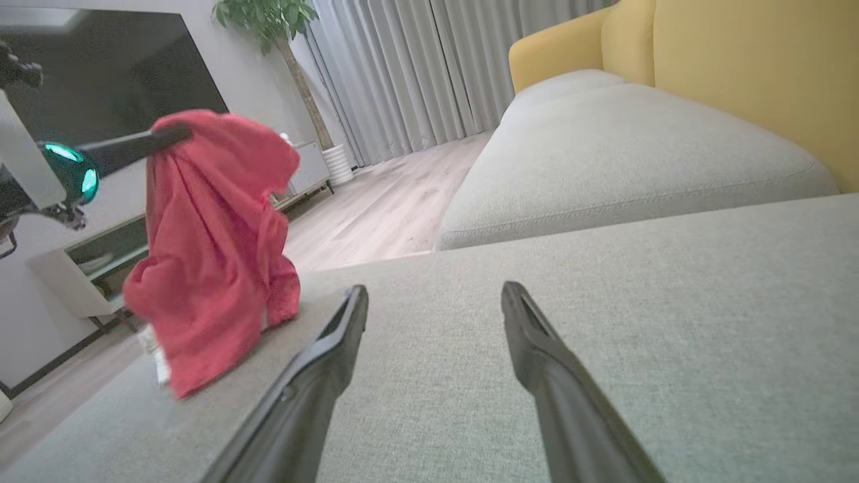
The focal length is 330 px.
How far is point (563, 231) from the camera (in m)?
0.484
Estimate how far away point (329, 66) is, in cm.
348.8
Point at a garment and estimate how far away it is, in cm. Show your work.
Position in the image: (207, 248)
Endpoints: (212, 111), (212, 382)
Apparent span = 382 - 111 = 271 px
Real span ≈ 25.4 cm
Depth = focal length * real span / apparent span = 330 * 25.4 / 271 = 30.9 cm
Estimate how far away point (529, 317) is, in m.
0.090
